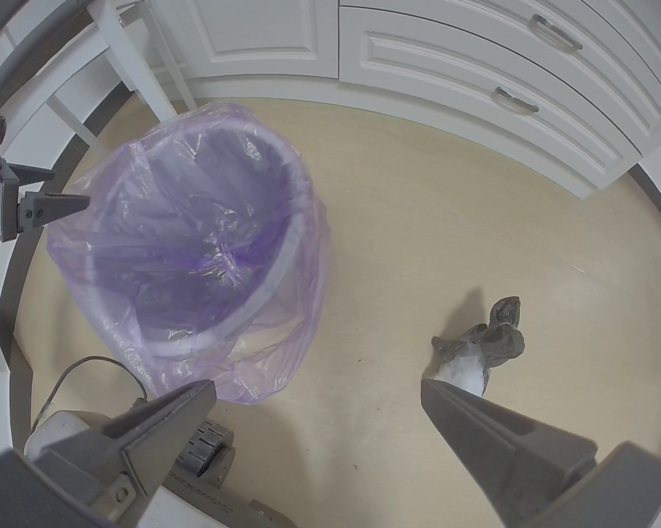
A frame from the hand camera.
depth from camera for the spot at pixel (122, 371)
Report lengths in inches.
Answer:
12.6in
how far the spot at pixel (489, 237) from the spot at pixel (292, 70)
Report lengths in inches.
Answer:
23.8in
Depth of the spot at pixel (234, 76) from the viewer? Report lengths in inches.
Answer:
19.4in
